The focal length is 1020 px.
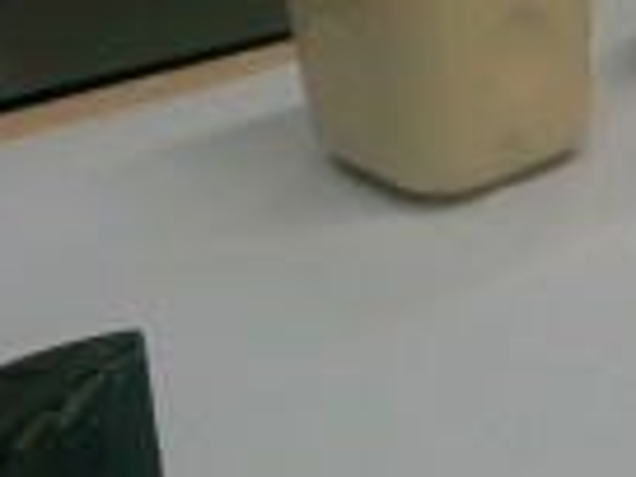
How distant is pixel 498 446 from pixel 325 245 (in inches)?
4.66

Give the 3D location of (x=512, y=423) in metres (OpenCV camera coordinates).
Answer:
(0.045, 0.043, 0.232)

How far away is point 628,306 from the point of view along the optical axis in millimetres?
269

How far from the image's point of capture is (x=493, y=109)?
12.87 inches

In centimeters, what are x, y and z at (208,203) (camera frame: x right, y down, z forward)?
(-3.5, -1.1, 36.7)

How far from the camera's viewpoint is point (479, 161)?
0.333 metres

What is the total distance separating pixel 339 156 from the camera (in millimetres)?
370

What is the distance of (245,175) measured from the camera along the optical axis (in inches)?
15.15

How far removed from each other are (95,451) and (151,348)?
205 millimetres

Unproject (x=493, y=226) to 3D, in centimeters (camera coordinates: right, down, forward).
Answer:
(5.6, -0.4, 32.3)

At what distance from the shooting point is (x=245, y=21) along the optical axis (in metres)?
1.907

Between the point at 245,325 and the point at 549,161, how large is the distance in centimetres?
13.4

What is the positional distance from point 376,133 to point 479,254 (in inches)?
2.29

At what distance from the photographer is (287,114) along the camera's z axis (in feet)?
1.427

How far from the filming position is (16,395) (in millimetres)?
83

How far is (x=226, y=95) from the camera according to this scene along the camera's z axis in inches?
18.50

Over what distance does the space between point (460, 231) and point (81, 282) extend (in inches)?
4.52
